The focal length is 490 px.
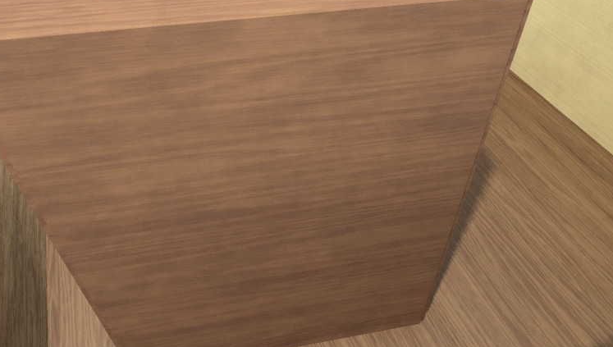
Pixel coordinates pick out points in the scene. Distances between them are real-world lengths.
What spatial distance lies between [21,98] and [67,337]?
51.2 cm

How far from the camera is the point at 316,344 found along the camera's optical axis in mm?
739

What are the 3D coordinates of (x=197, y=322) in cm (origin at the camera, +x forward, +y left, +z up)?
(63.1, 13.9, -19.1)

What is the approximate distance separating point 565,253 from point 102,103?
796mm

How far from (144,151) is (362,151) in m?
0.197

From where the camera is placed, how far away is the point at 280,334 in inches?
27.40

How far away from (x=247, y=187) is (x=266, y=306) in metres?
0.226

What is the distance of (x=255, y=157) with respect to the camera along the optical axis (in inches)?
17.66

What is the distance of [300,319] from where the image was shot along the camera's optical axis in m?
0.677

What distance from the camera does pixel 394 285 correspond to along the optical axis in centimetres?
66.0

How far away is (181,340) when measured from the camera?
65.4 centimetres

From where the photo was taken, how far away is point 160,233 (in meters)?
0.497

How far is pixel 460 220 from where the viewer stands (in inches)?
35.66

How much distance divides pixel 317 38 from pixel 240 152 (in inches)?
4.96

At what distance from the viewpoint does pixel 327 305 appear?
0.665 meters

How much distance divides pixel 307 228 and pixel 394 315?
271 mm

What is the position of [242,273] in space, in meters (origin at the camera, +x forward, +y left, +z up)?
(0.573, 0.074, -0.116)

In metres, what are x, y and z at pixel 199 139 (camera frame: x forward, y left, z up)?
(0.421, 0.091, 0.029)
